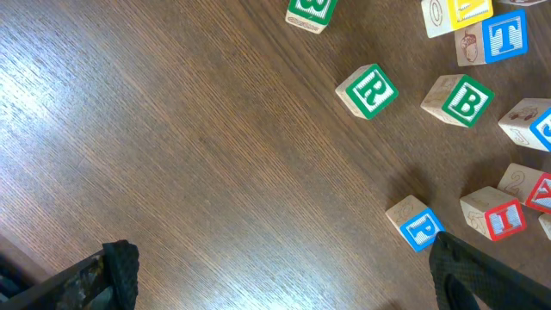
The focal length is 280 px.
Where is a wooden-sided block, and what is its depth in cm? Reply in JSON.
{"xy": [458, 99], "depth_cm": 20.7}
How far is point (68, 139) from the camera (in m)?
0.24
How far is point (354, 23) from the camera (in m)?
0.22
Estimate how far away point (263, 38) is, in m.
0.22
